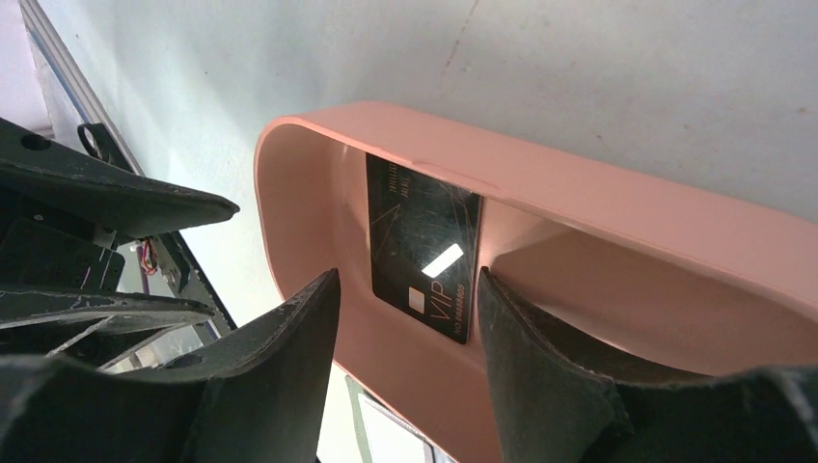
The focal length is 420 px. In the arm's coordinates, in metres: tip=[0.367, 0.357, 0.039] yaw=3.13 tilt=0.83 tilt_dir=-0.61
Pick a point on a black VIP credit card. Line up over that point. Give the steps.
Black VIP credit card: at (424, 211)
Where the gripper would land: (440, 258)
Offset right in the image ≈ -0.007 m
Offset up in the image ≈ 0.018 m
Image right, in the arm's axes = (cos(yaw), sin(yaw)) = (cos(3.13), sin(3.13)) = (-1.000, 0.012)
Image up, in the arm's axes = (-sin(yaw), cos(yaw)) = (-0.012, -1.000)
Move = offset right * image right + offset up * image up = -0.007 * (-1.000, 0.012) + 0.018 * (-0.012, -1.000) = (0.007, -0.018) m
New position = tip + move = (0.367, 0.357) + (0.007, -0.018) = (0.374, 0.339) m
Distance to move = sqrt(0.007^2 + (-0.018)^2) = 0.019 m
Lined up before the move (within 0.02 m)? 0.019 < 0.02, so yes
